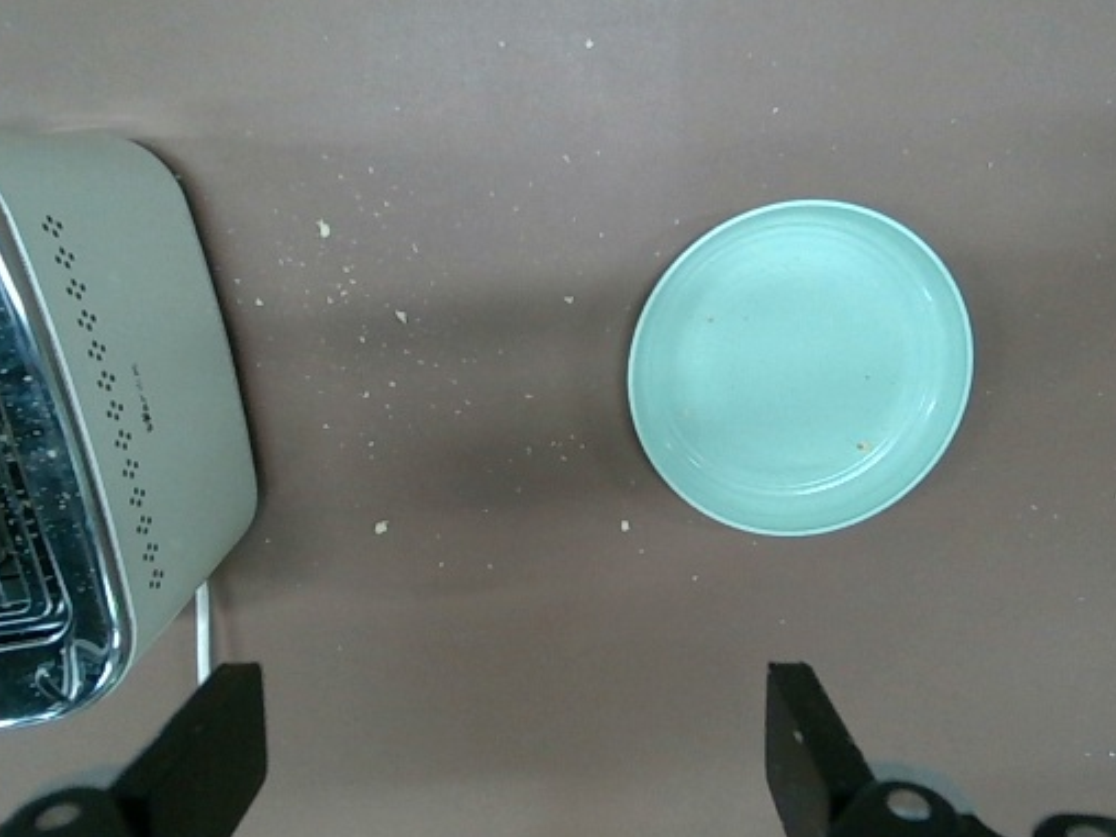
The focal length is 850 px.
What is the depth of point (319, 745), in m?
0.566
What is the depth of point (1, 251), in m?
0.308
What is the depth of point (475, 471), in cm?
52.1
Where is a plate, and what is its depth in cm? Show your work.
Location: (800, 361)
Edge pixels: (629, 367), (972, 367)
Span in pixels = 972 - 629 = 343 px
True span ≈ 19.9 cm
Depth = focal length * true span / span in pixels = 850 * 19.9 / 343 = 49.3 cm
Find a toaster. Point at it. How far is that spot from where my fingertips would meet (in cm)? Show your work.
Where the fingertips would meet: at (518, 680), depth ≈ 16.4 cm
Toaster: at (60, 482), depth ≈ 32.7 cm
Ahead = object depth - fingertip depth = 32.7 - 16.4 = 16.3 cm
Right of the fingertips ≈ -18.8 cm
Down from the fingertips ≈ -1.4 cm
Distance = sqrt(ahead^2 + right^2 + down^2) = sqrt(16.3^2 + (-18.8)^2 + (-1.4)^2) = 24.9 cm
